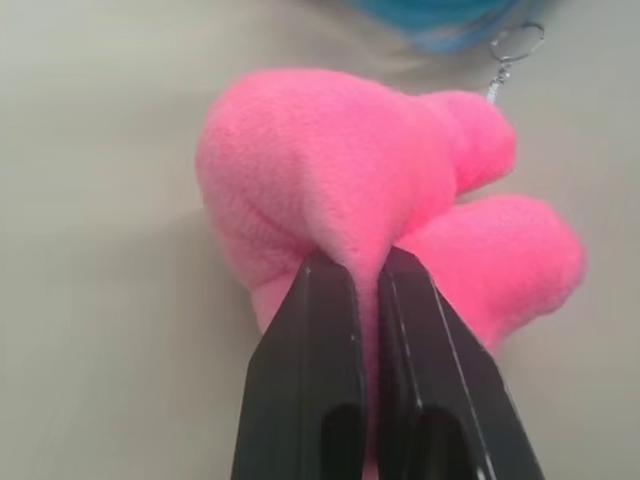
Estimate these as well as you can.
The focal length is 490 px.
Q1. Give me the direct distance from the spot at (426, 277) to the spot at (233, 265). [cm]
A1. ~4.7 centimetres

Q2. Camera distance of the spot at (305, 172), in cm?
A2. ~8.4 centimetres

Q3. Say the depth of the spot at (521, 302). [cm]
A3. ~10.4 centimetres

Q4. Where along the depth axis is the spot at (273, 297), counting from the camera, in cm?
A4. ~10.0 centimetres

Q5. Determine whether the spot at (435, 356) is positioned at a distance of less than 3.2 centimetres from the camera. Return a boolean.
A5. false

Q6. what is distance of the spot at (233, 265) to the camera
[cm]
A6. ~10.6 centimetres

